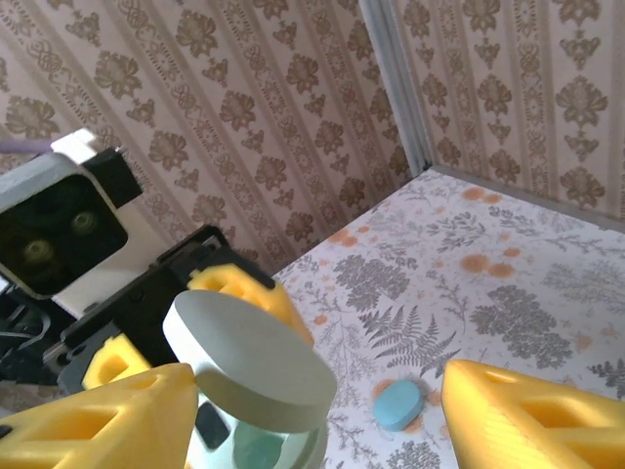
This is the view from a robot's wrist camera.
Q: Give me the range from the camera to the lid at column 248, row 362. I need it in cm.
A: 10.3
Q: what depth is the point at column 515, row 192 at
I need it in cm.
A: 67.1
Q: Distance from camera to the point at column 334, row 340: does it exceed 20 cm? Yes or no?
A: yes
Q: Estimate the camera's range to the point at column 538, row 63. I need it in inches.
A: 20.6
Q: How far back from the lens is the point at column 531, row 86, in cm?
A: 55.2
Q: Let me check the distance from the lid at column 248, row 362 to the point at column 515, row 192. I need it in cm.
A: 68.7
